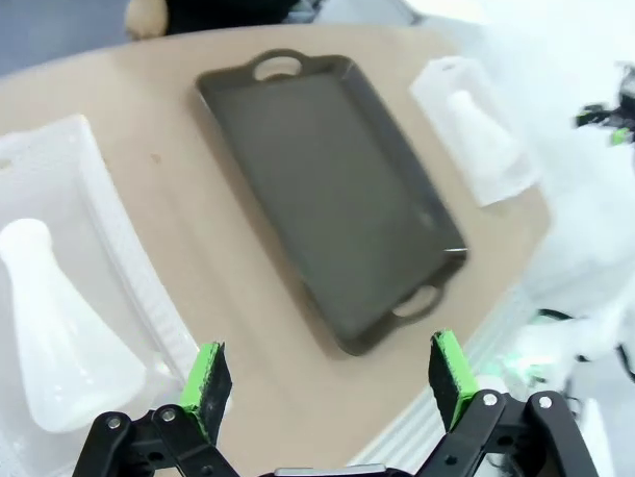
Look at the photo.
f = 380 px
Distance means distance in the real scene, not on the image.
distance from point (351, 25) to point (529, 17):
92.6 centimeters
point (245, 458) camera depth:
32.5 centimeters
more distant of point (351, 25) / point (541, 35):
point (541, 35)
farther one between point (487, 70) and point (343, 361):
point (487, 70)
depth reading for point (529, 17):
107.6 centimeters
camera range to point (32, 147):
25.7 centimeters
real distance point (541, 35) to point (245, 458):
153.1 centimeters
